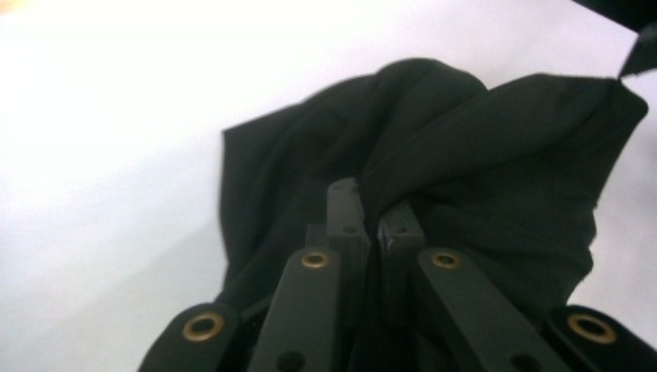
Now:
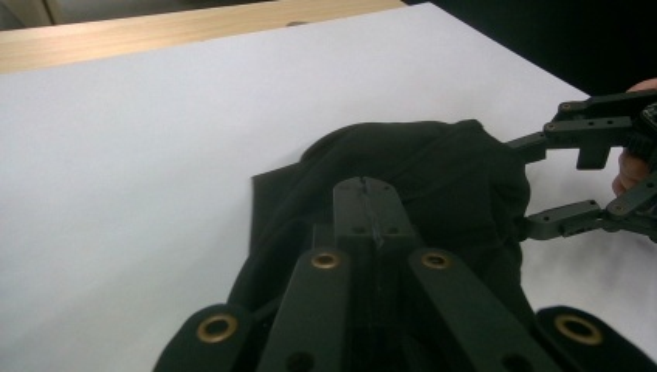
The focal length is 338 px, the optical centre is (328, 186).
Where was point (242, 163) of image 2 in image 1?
[212, 117]
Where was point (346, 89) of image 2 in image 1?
[335, 30]
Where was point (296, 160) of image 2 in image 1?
[274, 111]
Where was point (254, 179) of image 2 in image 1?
[226, 133]
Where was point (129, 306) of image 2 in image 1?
[77, 280]
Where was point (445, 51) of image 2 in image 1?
out of view
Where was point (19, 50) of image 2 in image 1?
out of view
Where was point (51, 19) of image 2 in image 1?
out of view
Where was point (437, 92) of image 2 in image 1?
[442, 29]
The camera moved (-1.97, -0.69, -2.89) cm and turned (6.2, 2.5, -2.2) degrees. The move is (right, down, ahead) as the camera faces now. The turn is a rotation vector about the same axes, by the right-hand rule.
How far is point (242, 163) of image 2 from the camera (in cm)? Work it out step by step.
Match in image 1: (212, 117)
Lens distortion: small
Corrected for the turn = (212, 117) rotated by (-6.2, -2.5, 2.2) degrees = (199, 149)
Parallax in x = 199 - 242 = -43 px
Pixels from centre = 199 - 328 = -129 px
Depth = (focal length * move right - pixels from centre * move ahead) / parallax = (338 * (-1.97) - (-129) * (-2.89)) / (-43) = (-665.86 - 372.81) / (-43) = -1038.67 / (-43) = 24.2 cm
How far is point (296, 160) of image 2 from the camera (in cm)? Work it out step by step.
Match in image 1: (274, 111)
Lens distortion: small
Corrected for the turn = (274, 111) rotated by (-6.2, -2.5, 2.2) degrees = (262, 146)
Parallax in x = 262 - 296 = -34 px
Pixels from centre = 262 - 328 = -66 px
Depth = (focal length * move right - pixels from centre * move ahead) / parallax = (338 * (-1.97) - (-66) * (-2.89)) / (-34) = (-665.86 - 190.74) / (-34) = -856.6 / (-34) = 25.2 cm
